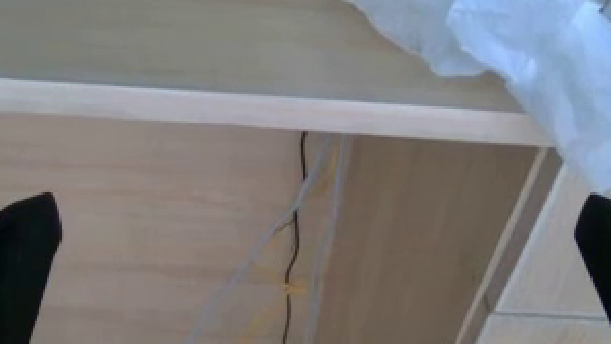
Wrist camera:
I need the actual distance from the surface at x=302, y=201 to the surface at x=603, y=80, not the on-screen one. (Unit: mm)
around 674 millimeters
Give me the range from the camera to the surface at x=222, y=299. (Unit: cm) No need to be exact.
around 106 centimeters
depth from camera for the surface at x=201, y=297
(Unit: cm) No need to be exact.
around 107 centimeters
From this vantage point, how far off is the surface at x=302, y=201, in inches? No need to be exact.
around 37 inches
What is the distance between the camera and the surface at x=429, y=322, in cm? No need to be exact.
around 54 centimeters
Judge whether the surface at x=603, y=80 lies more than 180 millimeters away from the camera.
yep
